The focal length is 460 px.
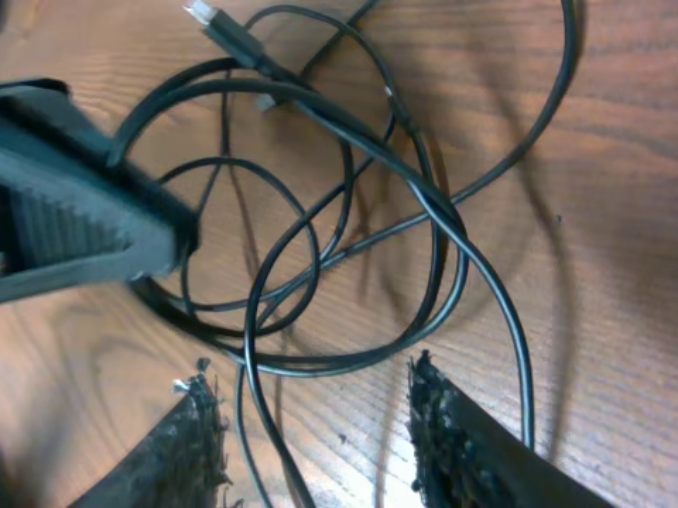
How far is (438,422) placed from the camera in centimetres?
7.8

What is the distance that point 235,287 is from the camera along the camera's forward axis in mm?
300

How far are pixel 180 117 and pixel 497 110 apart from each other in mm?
274

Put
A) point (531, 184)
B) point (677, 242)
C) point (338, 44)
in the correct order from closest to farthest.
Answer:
point (677, 242) < point (531, 184) < point (338, 44)

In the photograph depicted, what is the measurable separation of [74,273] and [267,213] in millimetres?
167

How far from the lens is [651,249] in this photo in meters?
0.179

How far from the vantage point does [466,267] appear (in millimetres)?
212

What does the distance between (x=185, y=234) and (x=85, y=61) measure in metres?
0.544

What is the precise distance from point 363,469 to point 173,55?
1.281 feet

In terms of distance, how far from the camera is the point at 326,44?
30.0 cm

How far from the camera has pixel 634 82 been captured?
195 mm

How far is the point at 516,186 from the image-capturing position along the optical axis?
0.212 m

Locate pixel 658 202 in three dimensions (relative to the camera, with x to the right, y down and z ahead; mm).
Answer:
(119, -19, 181)

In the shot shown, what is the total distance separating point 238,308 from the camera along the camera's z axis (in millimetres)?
295

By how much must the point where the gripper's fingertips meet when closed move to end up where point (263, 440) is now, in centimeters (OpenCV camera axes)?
(-3.5, 7.2, 16.4)

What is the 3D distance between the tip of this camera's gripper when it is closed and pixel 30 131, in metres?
0.119

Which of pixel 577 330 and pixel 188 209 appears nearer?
pixel 188 209

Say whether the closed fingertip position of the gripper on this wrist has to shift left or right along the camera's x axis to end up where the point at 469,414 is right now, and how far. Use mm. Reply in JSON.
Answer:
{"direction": "right", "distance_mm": 29}

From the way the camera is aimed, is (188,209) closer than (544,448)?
Yes

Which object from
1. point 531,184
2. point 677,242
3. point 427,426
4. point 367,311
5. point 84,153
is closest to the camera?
point 427,426

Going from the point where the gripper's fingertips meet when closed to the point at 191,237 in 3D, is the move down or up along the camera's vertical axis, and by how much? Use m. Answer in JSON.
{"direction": "up", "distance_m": 0.040}

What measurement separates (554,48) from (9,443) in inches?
22.13

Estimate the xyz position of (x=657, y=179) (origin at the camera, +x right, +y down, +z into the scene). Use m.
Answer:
(0.120, -0.028, 0.183)

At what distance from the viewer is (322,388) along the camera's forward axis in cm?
24.4

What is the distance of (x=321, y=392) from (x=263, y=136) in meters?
0.179

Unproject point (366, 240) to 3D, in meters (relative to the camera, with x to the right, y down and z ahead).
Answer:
(0.014, -0.007, 0.249)

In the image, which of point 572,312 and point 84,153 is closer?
point 84,153
